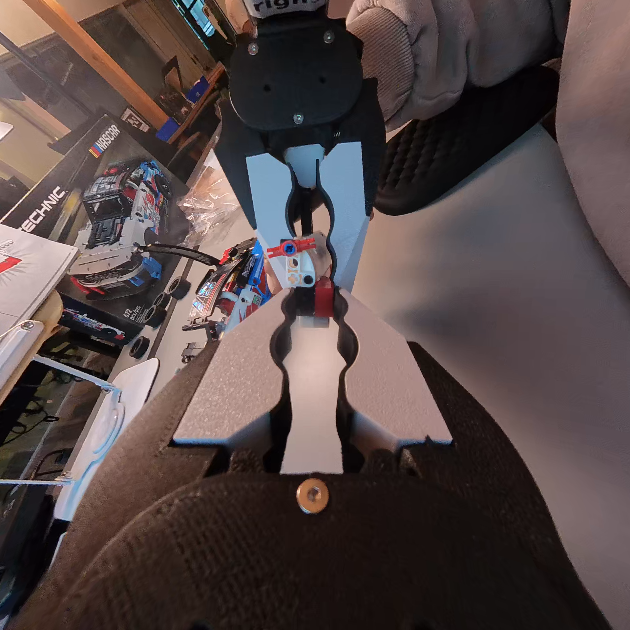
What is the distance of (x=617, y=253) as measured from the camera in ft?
0.49

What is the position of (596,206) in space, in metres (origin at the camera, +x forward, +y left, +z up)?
(0.161, -0.171, 0.066)

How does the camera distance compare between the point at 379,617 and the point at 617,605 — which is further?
the point at 617,605

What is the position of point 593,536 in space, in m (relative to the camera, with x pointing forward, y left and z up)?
(0.115, -0.121, -0.097)

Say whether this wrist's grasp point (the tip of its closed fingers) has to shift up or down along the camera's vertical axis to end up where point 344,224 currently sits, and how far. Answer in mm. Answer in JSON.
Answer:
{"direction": "up", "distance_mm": 37}

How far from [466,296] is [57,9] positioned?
483.5cm

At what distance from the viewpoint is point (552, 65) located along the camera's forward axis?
9.69 inches

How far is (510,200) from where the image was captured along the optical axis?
214 millimetres

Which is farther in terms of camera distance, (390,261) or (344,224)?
(390,261)

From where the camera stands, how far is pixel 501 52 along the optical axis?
0.733ft

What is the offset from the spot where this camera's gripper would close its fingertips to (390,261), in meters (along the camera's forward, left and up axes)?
(0.105, -0.074, 0.038)

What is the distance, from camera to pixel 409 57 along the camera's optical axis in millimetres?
202

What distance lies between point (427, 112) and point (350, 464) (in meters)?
0.32

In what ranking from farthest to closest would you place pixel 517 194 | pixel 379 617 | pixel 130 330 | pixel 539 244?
pixel 130 330 → pixel 517 194 → pixel 539 244 → pixel 379 617

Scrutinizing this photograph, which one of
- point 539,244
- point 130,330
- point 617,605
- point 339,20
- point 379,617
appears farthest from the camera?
point 130,330

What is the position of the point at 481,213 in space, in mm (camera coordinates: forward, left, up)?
(224, -141, 86)

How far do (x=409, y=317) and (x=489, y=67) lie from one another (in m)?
0.23

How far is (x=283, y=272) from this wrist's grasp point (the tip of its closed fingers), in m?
0.02

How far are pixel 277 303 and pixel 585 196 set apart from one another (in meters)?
0.21

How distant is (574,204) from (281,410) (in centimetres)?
24.4

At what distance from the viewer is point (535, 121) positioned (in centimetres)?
23.2

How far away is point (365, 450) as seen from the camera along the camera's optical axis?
72mm

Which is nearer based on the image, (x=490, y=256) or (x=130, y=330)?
(x=490, y=256)

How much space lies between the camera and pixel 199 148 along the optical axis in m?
0.94

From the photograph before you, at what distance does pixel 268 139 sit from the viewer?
15.6cm

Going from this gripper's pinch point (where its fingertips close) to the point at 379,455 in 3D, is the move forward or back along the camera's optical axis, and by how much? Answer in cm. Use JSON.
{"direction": "back", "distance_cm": 9.3}

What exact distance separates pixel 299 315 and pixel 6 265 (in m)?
0.47
